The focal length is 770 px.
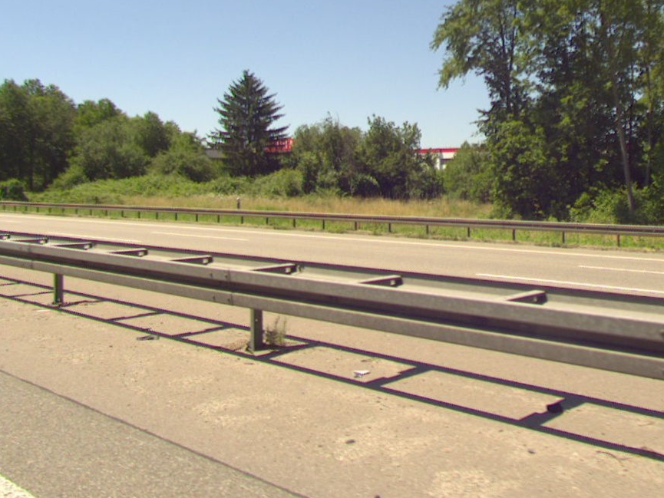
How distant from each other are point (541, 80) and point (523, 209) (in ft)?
30.9

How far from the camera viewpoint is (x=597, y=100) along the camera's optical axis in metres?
45.2

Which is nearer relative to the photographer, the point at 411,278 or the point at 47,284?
the point at 47,284

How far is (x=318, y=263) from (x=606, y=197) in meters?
28.9

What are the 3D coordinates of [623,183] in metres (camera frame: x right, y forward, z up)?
(18.30, 46.03, 3.88)

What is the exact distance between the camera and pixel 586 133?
4452cm

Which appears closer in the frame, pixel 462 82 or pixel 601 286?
pixel 601 286

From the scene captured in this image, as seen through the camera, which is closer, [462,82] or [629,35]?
[629,35]

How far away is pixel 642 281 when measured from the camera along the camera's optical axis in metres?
13.1

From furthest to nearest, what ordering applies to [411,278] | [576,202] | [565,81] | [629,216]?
[565,81]
[576,202]
[629,216]
[411,278]

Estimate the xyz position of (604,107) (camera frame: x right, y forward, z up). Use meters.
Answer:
(17.63, 47.12, 8.81)

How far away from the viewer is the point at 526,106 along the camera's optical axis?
48.0 meters

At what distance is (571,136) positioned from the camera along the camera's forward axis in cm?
4418

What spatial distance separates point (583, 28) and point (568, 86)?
370 cm

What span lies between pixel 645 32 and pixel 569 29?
27.3ft

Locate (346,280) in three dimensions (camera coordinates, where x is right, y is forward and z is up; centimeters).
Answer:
(29, 1288, -50)

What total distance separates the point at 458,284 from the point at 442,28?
127 feet

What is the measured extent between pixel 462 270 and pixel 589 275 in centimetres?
251

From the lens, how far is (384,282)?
12.3m

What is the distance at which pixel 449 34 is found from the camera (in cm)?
4564

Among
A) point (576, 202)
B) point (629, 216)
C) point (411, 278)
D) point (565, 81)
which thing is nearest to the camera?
point (411, 278)

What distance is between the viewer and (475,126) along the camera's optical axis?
4817 centimetres

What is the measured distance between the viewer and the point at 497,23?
46837 mm
